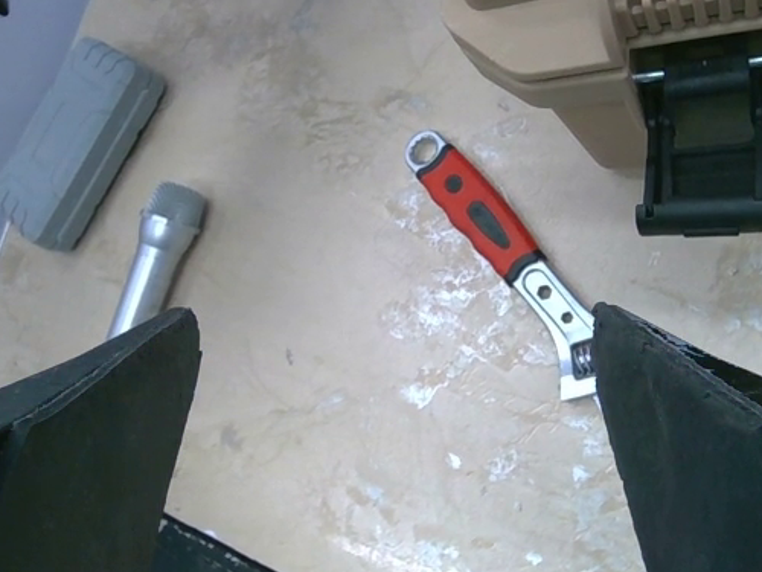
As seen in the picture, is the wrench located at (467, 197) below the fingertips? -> No.
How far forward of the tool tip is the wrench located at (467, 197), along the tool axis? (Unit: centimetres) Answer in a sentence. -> The axial distance from the jaws to the wrench located at (467, 197) is 23.7cm.
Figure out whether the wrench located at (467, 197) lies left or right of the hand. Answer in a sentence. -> Measured against the claw, the wrench located at (467, 197) lies right.
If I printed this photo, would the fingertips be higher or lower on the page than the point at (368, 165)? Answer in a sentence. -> In the photo, the fingertips appear lower than the point at (368, 165).
